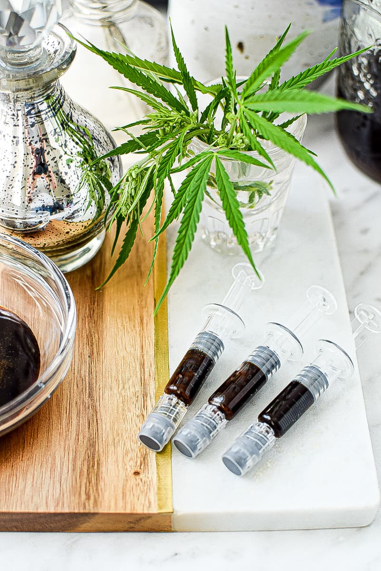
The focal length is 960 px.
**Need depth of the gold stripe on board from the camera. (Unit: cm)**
47.2

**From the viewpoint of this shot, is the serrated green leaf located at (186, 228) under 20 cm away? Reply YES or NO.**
NO

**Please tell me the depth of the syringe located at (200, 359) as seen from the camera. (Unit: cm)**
46.1

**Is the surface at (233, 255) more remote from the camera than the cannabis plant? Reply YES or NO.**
YES

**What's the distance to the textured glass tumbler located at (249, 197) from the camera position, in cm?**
50.0

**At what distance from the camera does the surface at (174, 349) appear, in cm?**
48.4

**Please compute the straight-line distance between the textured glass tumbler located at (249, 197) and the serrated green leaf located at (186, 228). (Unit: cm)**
9.2

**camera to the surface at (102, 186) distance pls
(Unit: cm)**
48.7

